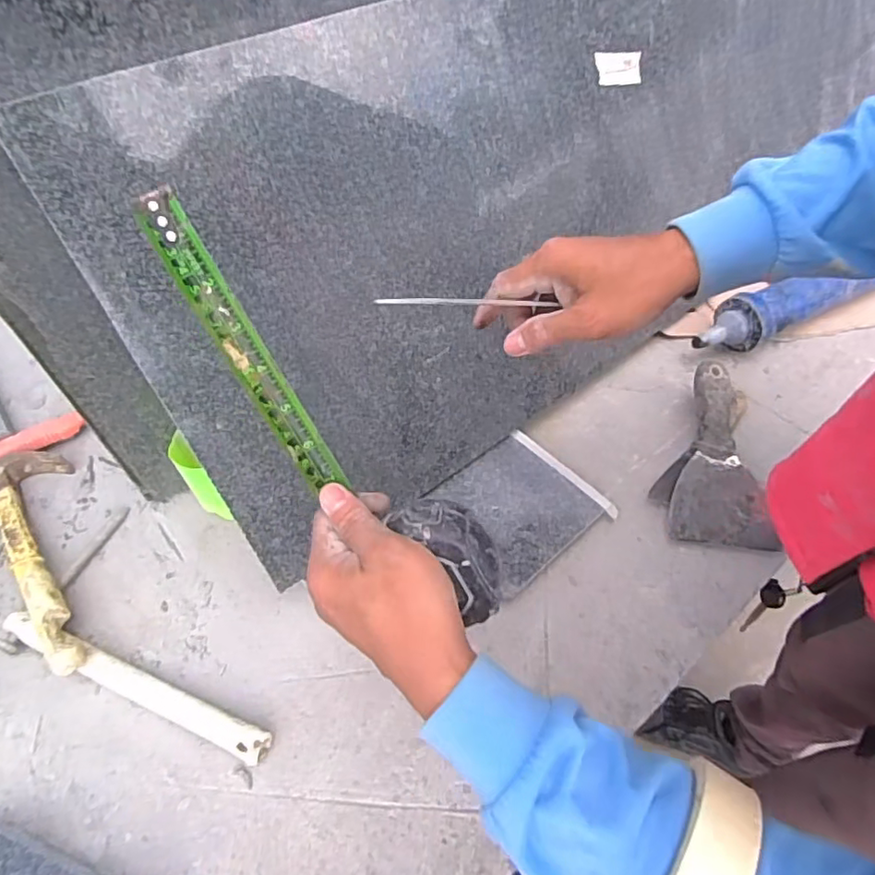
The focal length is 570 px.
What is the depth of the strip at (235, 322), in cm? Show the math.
Opposite edges: (147, 193), (324, 486)
Actual size ≈ 18.4 cm
Apparent size = √((324 - 147)² + (486 - 193)²) = 342 px
Depth = focal length · actual size / apparent size = 570 · 18.4 / 342 = 30.7 cm
